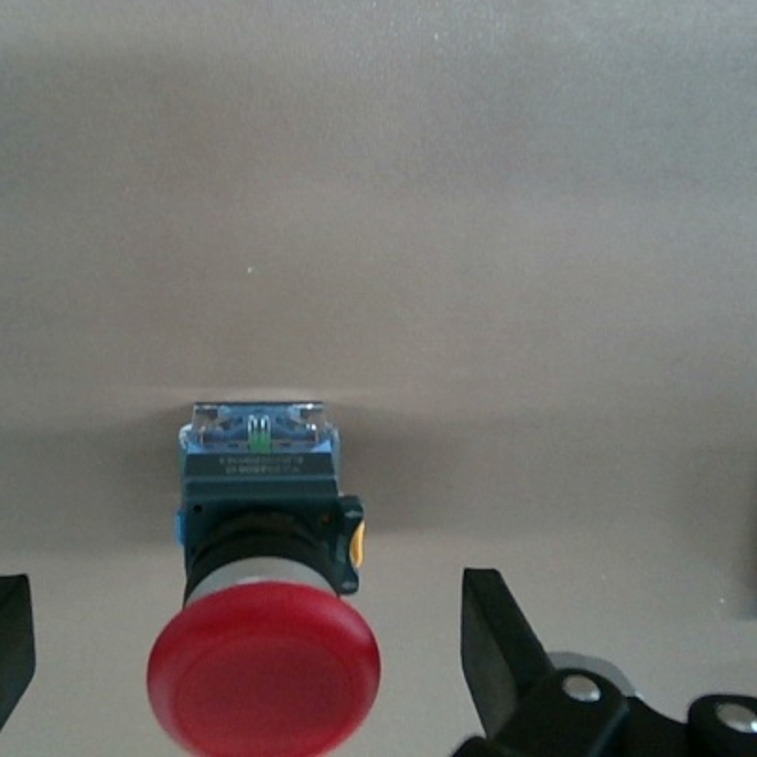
**Is the target, the yellow button @ column 359, row 532, left or right of where the fingers are? Answer in a sentence.**
Aligning the TCP with the yellow button @ column 359, row 532 requires a shift to the right.

**What's the sideways correction so the jaws line up with the red button @ column 263, row 671? Answer in a sentence.**
Relative to the jaws, the side-to-side position of the red button @ column 263, row 671 is 0.5 cm to the right.

